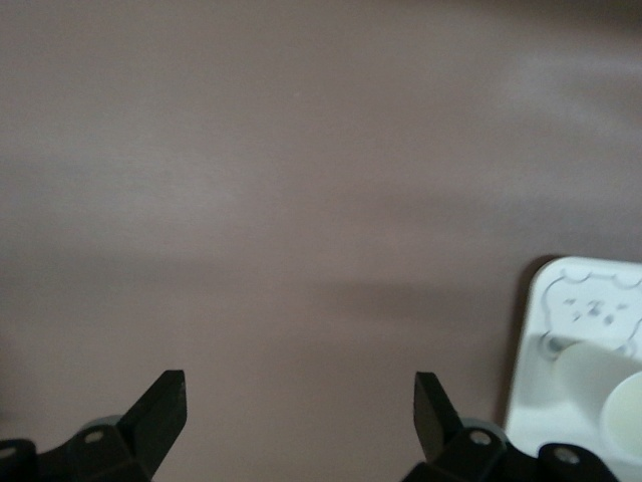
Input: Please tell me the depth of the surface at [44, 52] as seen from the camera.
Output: 34.6 cm
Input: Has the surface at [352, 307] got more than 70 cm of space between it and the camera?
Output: no
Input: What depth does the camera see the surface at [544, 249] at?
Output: 36.6 cm
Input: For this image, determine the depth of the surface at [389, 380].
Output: 38.2 cm
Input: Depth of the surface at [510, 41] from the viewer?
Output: 34.4 cm
